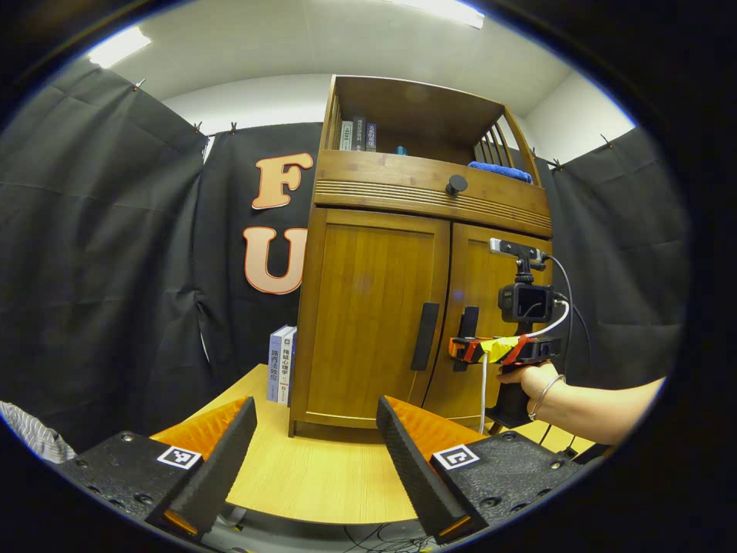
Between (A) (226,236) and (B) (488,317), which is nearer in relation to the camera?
(B) (488,317)

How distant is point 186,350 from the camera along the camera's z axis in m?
0.814

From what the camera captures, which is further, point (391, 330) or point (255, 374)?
point (255, 374)

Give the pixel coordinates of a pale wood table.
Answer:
(312, 475)

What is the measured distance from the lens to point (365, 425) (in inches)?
18.05

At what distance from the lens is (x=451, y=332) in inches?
18.17

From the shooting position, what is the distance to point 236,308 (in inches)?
39.09

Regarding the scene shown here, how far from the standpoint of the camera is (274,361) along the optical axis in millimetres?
649

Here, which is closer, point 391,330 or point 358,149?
point 391,330

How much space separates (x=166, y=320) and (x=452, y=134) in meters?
1.474

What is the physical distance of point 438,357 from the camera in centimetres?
46.1

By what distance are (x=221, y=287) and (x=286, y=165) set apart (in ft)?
2.367

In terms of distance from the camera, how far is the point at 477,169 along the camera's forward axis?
1.579 ft

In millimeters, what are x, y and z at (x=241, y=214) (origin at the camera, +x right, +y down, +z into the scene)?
(-570, -330, 984)

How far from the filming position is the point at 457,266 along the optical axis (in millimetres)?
464

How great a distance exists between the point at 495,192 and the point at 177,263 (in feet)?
3.806

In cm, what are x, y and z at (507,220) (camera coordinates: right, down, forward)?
(31.4, -13.6, 47.3)

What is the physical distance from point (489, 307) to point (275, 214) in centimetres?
92.6
